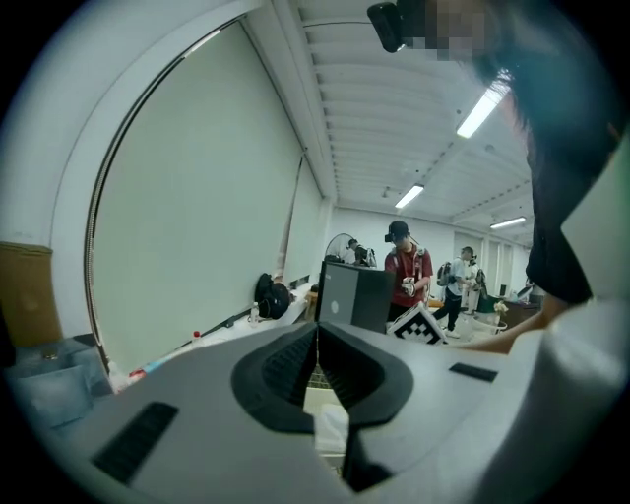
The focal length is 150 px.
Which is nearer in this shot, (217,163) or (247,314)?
(217,163)

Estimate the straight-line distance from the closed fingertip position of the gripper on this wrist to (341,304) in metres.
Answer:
0.88

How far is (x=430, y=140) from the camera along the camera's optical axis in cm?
147.8

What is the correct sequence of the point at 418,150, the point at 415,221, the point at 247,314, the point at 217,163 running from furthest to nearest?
the point at 415,221
the point at 418,150
the point at 247,314
the point at 217,163

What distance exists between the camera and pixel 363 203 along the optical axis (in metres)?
4.05

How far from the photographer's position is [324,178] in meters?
2.77

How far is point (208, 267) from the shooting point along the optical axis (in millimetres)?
791

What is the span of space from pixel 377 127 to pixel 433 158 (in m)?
1.11

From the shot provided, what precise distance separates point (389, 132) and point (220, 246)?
7.911ft

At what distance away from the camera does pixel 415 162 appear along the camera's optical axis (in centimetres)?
203.8

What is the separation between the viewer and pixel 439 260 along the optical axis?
11.912 feet

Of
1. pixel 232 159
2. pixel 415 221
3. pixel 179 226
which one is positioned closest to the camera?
pixel 179 226

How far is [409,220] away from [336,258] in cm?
334.0

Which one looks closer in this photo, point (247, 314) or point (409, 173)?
point (247, 314)

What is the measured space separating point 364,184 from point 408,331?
355.5 cm

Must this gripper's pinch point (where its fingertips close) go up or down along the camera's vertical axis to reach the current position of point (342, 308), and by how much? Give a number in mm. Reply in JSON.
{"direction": "down", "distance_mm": 319}

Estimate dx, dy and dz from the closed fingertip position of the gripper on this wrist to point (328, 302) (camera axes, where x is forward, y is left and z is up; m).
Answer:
(0.931, -0.079, -0.326)

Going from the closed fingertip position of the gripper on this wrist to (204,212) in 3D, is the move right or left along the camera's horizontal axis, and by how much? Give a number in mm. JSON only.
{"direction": "left", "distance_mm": 638}

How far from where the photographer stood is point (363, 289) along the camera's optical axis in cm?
82.4

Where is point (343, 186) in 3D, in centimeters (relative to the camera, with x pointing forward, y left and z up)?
(346.1, -66.0, 158.6)

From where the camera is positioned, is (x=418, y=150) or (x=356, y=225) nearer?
(x=418, y=150)

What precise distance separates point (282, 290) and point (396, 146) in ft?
8.47

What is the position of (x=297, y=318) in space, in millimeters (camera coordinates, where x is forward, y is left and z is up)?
(2148, 284, -1044)

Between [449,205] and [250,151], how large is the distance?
14.788 feet

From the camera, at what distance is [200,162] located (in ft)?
1.94

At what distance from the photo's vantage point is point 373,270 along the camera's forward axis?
0.84m

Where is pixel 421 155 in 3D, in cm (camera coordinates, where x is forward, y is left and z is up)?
(181.9, -167.6, 152.3)
